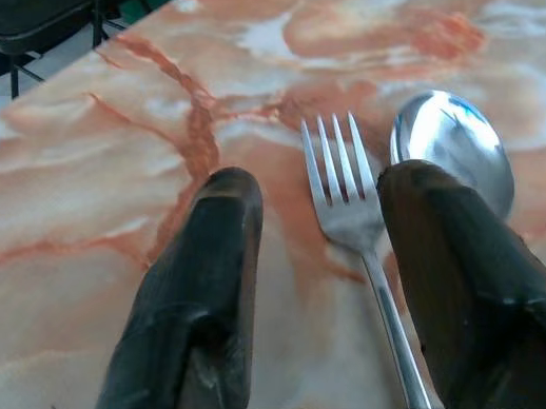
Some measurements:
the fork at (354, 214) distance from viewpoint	14.7 centimetres
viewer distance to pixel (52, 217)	16.4 centimetres
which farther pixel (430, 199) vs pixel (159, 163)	Pixel (159, 163)
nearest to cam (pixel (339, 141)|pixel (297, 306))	Pixel (297, 306)
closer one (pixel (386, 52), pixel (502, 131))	Pixel (502, 131)
